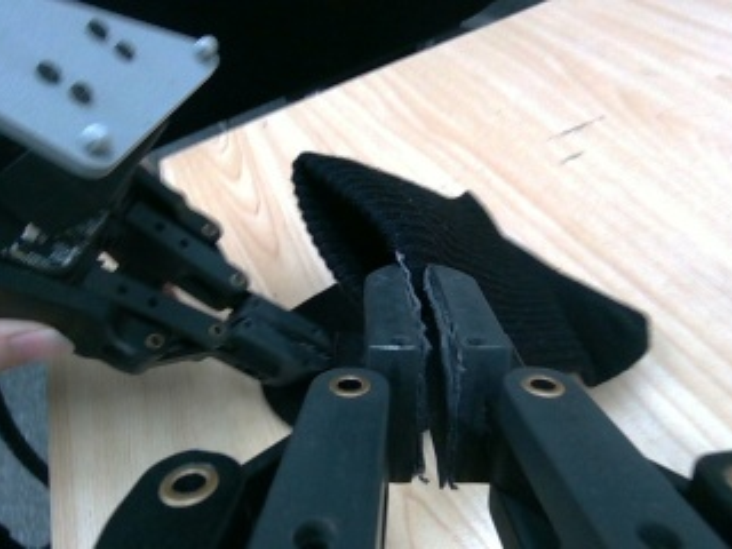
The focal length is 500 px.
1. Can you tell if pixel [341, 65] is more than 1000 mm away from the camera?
No
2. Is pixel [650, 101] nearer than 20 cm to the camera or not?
No
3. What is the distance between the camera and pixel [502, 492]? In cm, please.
7.6 cm
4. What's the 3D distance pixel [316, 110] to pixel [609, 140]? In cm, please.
19.3 cm
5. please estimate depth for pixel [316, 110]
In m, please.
0.353 m
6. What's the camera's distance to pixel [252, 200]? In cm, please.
30.3 cm
